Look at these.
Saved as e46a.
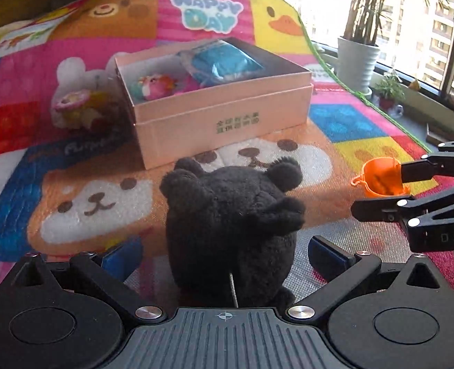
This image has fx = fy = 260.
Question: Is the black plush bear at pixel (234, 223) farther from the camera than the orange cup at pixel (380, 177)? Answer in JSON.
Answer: {"value": false}

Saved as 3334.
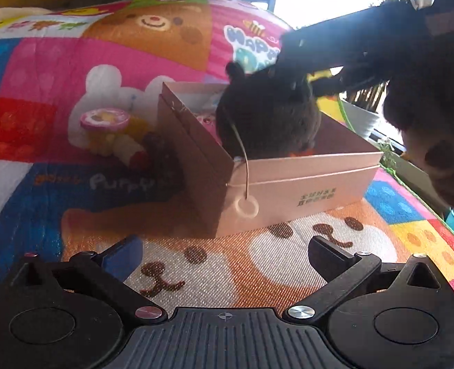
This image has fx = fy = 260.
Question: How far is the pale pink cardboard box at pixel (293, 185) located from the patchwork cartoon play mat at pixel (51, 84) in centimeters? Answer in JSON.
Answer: {"value_cm": 30.1}

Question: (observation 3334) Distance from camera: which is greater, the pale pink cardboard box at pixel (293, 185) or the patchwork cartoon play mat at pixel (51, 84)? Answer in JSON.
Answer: {"value": "patchwork cartoon play mat"}

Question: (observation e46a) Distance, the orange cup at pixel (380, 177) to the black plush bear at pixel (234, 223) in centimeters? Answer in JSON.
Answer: {"value_cm": 15.7}

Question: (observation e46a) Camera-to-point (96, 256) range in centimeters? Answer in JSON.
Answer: {"value_cm": 9.3}

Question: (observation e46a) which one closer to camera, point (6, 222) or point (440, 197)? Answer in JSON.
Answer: {"value": "point (440, 197)"}

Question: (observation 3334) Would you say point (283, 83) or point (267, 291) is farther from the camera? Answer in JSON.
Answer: {"value": "point (267, 291)"}

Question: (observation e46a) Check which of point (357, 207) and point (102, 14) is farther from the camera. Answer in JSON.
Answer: {"value": "point (102, 14)"}

